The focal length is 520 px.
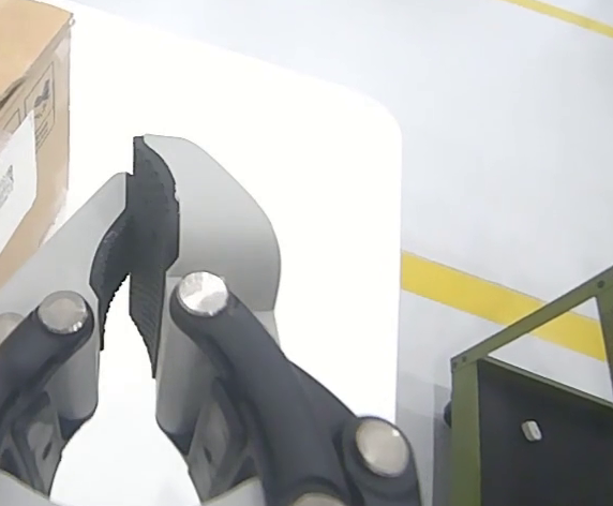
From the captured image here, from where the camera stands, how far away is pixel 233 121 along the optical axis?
444 mm

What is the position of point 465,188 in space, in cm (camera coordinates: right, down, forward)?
(40.2, -17.5, 149.3)

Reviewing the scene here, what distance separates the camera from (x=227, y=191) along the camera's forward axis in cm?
10.5

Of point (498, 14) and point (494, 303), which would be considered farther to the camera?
point (498, 14)

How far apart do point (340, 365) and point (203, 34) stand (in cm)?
132.2

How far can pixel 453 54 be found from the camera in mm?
1833

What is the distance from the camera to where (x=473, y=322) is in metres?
1.255

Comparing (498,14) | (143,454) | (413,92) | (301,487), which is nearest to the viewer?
(301,487)

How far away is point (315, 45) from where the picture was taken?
160.4cm

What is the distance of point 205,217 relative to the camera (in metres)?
0.099

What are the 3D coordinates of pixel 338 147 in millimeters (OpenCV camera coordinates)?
(27, -93, 472)

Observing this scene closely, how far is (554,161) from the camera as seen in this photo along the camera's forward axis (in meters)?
1.698

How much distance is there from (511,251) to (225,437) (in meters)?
1.439

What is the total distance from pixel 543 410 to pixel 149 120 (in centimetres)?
87.7

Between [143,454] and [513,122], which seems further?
[513,122]

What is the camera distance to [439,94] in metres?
1.677

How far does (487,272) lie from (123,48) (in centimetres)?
110.7

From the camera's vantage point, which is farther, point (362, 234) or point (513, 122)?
point (513, 122)

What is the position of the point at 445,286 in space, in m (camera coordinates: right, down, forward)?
(0.291, 0.068, 1.275)

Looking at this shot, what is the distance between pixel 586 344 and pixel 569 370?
0.327ft

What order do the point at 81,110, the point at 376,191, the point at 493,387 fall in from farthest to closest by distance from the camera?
the point at 493,387 → the point at 376,191 → the point at 81,110

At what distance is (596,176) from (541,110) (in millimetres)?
258

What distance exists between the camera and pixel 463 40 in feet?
6.211
